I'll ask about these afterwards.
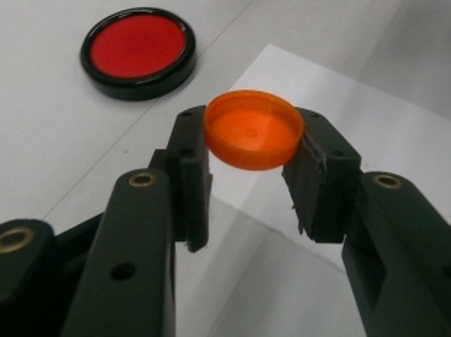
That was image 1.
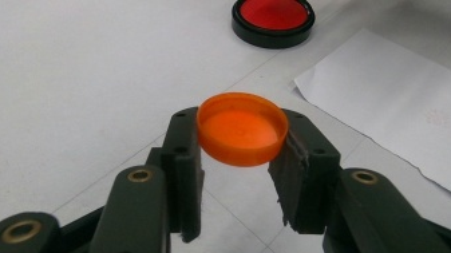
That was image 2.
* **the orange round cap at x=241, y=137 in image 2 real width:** 32 millimeters.
